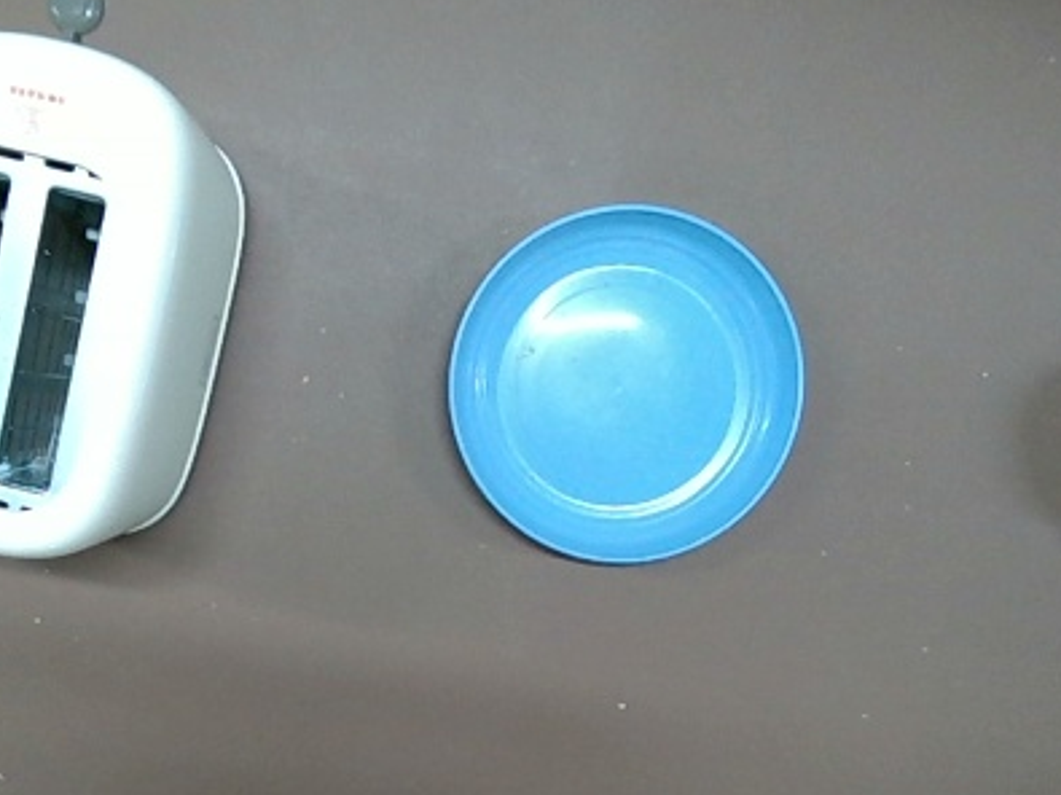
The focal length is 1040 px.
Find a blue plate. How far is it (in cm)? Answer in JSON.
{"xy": [627, 355], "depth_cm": 59.0}
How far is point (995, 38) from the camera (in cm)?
57.5
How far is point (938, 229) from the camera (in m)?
0.59
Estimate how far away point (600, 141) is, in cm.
58.4
